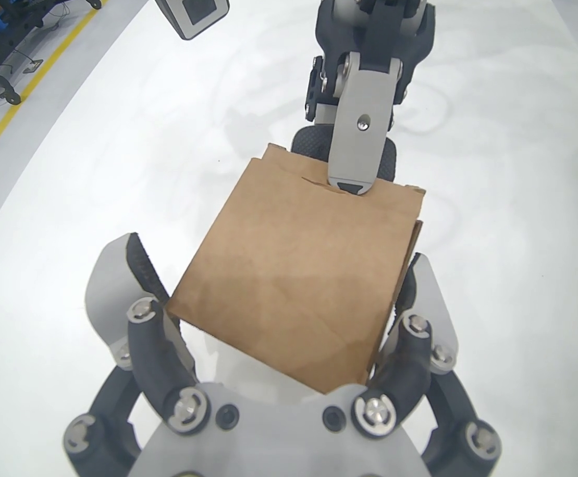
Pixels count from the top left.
Camera-to-point at 421,476 range?
A: 7.1 cm
B: 4.8 cm
C: 10.7 cm
D: 3.2 cm
Answer:
B
Camera-to-point at 400,160 range?
A: 21.6 cm
B: 165.3 cm
C: 83.8 cm
D: 42.5 cm
Answer:
A
Camera-to-point at 543,355 range?
A: 15.4 cm
B: 29.1 cm
C: 8.1 cm
D: 4.3 cm
Answer:
A
Camera-to-point at 45,436 range?
A: 14.1 cm
B: 26.6 cm
C: 7.5 cm
D: 50.1 cm
Answer:
A
Camera-to-point at 117,265 range?
A: 3.7 cm
B: 5.5 cm
C: 8.3 cm
Answer:
C
Camera-to-point at 457,419 range?
A: 2.2 cm
B: 6.7 cm
C: 3.9 cm
D: 11.5 cm
Answer:
B
